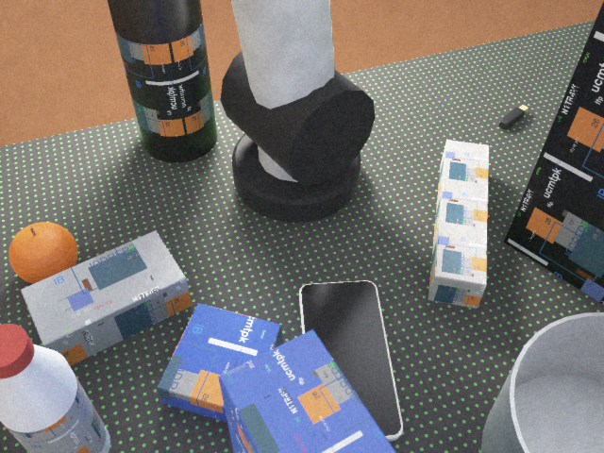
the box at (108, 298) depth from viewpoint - 21 inches
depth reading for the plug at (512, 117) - 29 inches
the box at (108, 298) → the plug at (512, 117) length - 20 inches
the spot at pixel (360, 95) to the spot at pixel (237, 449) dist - 13 inches
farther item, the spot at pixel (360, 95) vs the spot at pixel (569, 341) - The spot at pixel (360, 95)
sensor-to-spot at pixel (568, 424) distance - 20 inches
